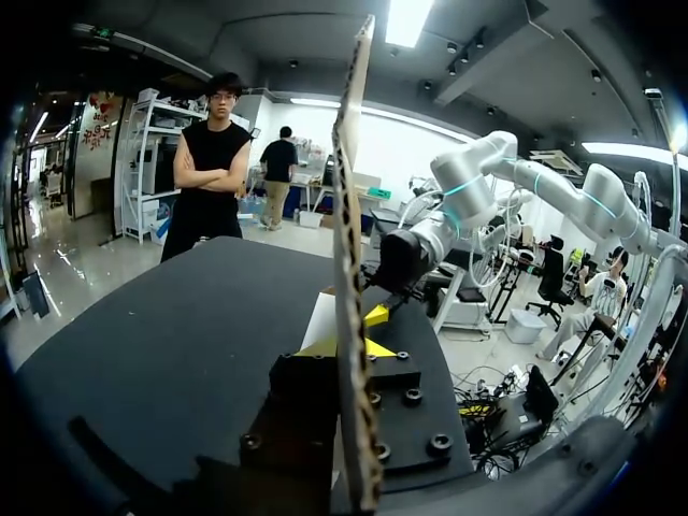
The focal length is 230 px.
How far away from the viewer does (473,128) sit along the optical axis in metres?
3.70

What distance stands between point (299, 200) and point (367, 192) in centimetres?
137.6

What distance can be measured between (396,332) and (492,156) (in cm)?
45.4

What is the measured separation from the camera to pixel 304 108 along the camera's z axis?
4223 mm

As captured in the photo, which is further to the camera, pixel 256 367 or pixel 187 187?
pixel 187 187

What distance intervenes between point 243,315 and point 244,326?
0.101 feet

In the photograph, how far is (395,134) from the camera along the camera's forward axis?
4330 millimetres

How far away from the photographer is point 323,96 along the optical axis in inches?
149.62

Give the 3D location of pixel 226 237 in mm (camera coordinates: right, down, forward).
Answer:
(-424, -55, 726)

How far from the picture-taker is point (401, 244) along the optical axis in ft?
1.22

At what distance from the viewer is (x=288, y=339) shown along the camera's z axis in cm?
34.7

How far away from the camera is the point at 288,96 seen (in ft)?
13.01

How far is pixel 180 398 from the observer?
0.18 metres

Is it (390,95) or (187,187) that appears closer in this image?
(187,187)

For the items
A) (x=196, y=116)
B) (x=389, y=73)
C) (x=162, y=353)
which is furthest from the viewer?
(x=389, y=73)

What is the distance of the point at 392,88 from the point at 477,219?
4.57 metres

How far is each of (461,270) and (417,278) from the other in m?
1.18

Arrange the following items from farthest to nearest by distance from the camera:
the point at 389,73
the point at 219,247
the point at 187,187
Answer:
the point at 389,73
the point at 187,187
the point at 219,247

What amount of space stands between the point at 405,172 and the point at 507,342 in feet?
12.76

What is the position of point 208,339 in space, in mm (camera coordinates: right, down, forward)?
(-217, 137, 292)

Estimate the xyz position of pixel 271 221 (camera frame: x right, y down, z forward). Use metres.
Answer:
(-1.197, -0.491, 3.503)

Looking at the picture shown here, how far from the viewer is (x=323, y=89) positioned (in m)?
3.73

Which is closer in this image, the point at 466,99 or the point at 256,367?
the point at 256,367
